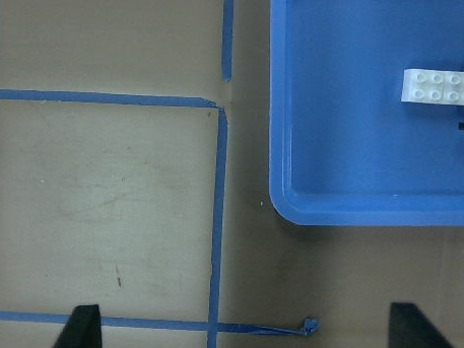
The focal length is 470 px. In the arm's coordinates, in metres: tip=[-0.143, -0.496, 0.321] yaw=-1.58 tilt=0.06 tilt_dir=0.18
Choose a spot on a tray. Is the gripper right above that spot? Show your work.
Tray: at (341, 190)
Going straight down, the gripper lands at: (229, 178)
Offset right in the picture ~ 0.115 m
Offset up in the picture ~ -0.015 m
Picture right, in the arm's axes = (cos(yaw), sin(yaw)) = (cos(-1.58), sin(-1.58)) = (-0.009, -1.000)
Picture up, in the arm's axes = (-sin(yaw), cos(yaw)) = (1.000, -0.009)
Move = offset right * picture right + offset up * picture up = 0.115 * (-0.009, -1.000) + (-0.015) * (1.000, -0.009) = (-0.016, -0.115) m
Target = tip + move = (-0.143, -0.496) + (-0.016, -0.115) = (-0.159, -0.611) m
Distance to move = sqrt((-0.016)**2 + (-0.115)**2) = 0.116 m
Lined up (within 0.02 m)? 0.116 >= 0.02, so no
